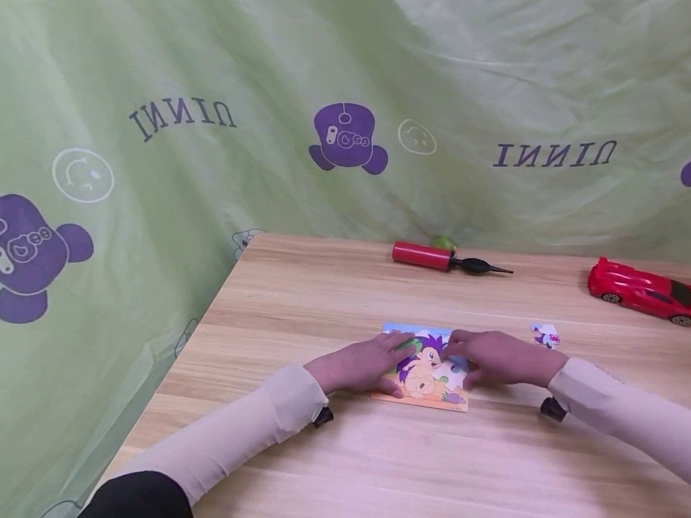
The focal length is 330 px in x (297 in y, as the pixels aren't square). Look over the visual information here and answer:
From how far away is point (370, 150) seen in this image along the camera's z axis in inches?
22.42

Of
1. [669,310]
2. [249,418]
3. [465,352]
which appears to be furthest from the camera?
[669,310]

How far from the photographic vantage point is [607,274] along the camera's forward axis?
1.868ft

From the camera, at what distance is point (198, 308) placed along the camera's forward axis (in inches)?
27.91

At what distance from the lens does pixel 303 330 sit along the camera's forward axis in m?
0.620

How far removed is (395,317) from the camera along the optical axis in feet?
2.018

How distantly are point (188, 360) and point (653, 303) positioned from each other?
0.812 metres

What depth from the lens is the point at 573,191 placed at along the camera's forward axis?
1.750 ft

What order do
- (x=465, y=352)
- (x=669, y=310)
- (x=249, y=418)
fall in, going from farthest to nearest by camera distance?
(x=669, y=310), (x=465, y=352), (x=249, y=418)

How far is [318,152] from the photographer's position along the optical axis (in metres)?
0.580

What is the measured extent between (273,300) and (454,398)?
386mm

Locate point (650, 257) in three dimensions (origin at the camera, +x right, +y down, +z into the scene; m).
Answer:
(0.583, -0.004, 0.584)

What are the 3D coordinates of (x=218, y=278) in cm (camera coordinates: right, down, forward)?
(-27.9, 4.8, 77.7)

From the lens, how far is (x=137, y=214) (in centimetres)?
53.9

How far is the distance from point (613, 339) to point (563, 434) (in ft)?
0.724

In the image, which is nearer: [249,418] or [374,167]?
[249,418]

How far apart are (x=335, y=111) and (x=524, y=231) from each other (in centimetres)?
42.5

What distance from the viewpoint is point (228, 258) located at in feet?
2.690

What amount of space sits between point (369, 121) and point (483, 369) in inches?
17.88

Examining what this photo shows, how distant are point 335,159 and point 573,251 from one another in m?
0.526

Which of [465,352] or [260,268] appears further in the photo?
[260,268]

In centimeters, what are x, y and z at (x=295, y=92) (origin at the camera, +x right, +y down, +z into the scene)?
(-7.5, -28.1, 52.1)

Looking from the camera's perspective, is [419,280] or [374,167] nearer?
[374,167]
